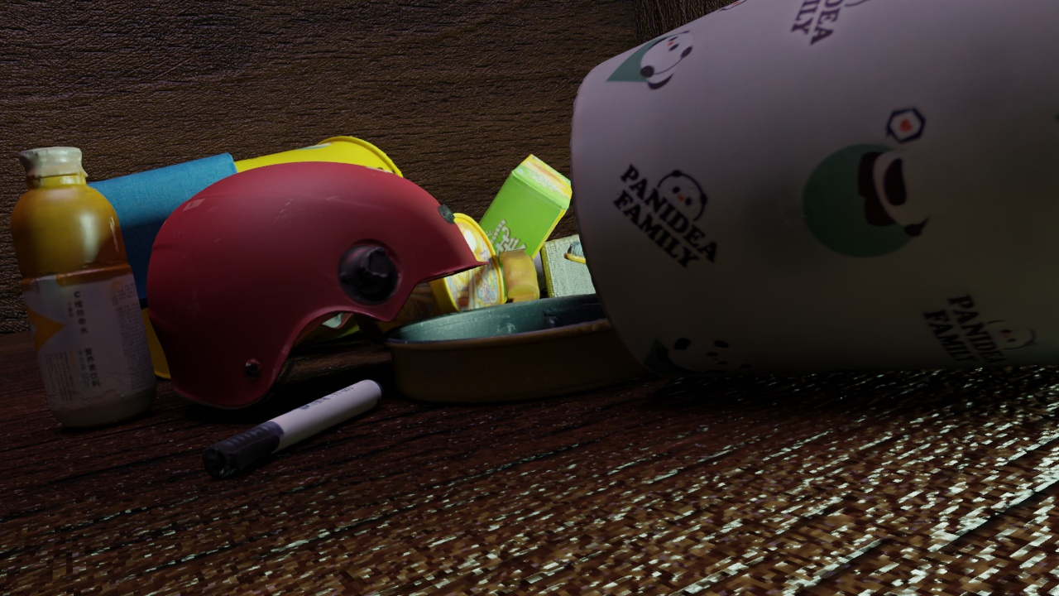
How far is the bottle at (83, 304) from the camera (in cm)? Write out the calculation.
Edge pixels: (46, 147), (108, 423)
Actual span ≈ 19.5 cm
Apparent span = √((108 − 46)² + (423 − 147)²) = 283 px
Focal length ≈ 760 px
Depth = focal length × actual span ÷ apparent span = 760 × 19.5 ÷ 283 = 52.4 cm
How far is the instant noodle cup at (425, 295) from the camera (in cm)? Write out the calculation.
Edge pixels: (356, 319), (504, 280)
Actual span ≈ 14.7 cm
Apparent span = √((504 − 356)² + (319 − 280)²) = 153 px
Depth = focal length × actual span ÷ apparent span = 760 × 14.7 ÷ 153 = 73.0 cm
